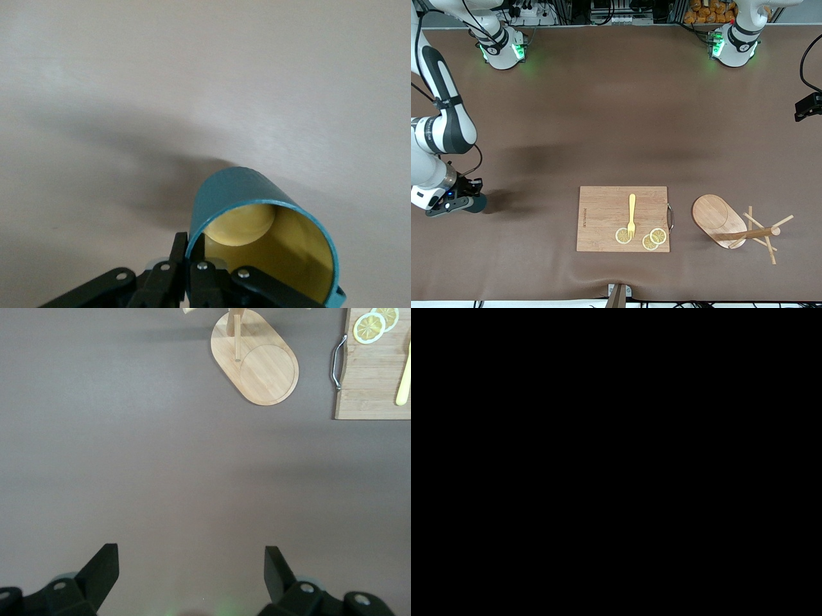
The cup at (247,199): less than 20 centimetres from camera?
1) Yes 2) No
1
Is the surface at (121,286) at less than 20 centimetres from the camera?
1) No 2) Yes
2
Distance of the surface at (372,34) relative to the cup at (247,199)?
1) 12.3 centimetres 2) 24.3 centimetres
2
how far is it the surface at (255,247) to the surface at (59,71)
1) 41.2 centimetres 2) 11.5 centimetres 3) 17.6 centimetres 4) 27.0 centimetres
4
